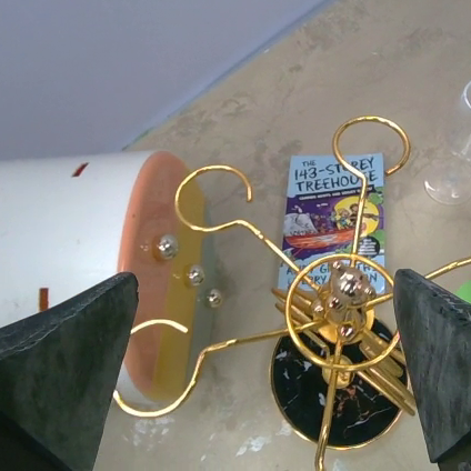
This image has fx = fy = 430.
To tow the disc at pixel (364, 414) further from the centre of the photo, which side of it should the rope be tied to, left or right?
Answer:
right
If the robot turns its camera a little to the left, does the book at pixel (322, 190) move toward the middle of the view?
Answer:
no
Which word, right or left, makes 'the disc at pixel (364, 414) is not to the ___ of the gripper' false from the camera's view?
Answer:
right
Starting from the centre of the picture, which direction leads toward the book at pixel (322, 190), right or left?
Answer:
right
